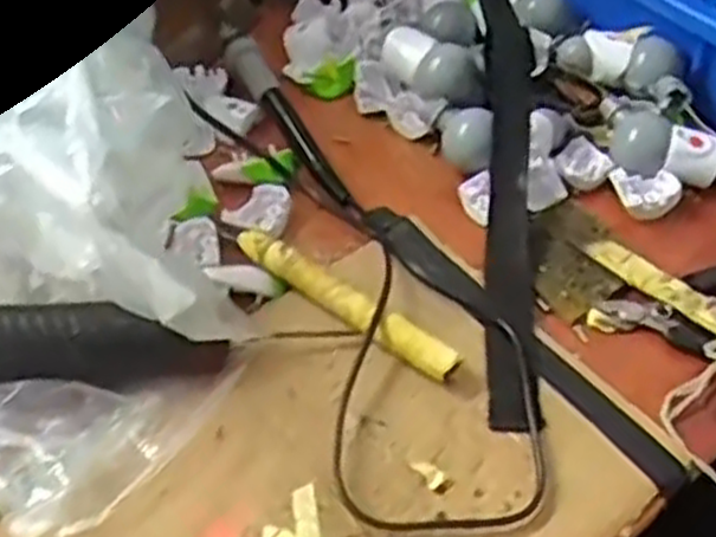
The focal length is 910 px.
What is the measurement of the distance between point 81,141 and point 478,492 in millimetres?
219

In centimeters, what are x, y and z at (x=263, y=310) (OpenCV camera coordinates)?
(-4.8, 2.1, 46.4)

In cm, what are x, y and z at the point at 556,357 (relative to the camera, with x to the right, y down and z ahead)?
(9.6, 4.3, 43.9)

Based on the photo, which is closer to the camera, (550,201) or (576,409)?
(576,409)

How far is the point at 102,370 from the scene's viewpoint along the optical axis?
0.410 m

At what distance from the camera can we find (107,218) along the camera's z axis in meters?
0.399

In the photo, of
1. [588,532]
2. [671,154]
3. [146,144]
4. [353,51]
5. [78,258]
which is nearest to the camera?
[78,258]

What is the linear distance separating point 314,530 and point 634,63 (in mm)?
326

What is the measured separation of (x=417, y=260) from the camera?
47.8cm

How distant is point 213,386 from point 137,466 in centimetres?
5.9

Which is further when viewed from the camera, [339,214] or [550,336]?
[339,214]

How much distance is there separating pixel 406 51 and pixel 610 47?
119 millimetres

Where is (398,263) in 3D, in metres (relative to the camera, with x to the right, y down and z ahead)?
(0.021, -0.003, 0.471)

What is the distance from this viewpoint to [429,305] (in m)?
0.460

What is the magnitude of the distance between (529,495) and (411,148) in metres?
0.231

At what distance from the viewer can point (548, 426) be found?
0.414m

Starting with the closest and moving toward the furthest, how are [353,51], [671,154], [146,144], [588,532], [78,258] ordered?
[78,258] → [588,532] → [146,144] → [671,154] → [353,51]

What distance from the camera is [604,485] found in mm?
395

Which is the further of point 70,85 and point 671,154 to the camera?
point 671,154

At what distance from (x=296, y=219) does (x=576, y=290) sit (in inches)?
6.05

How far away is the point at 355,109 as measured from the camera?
563 millimetres

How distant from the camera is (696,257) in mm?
490

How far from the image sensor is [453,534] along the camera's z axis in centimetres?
38.3
